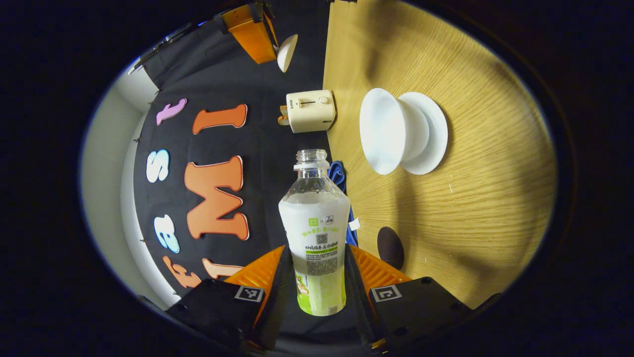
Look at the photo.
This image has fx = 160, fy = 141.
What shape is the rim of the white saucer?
Round, like a circle
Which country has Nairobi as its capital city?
Nairobi is the capital of Kenya.
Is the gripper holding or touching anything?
Yes, it has a plastic bottle with a white and green label between its fingers.
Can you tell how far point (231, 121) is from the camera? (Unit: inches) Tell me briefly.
Estimated at 21.8 in.
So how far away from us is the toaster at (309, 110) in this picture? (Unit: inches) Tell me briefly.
Looks like 16.2 in.
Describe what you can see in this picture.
A gripper with orange fingers holds a labelled plastic bottle near a wooden table with a white cup and saucer and a cream toaster, with colourful letters on a dark surface to the left.
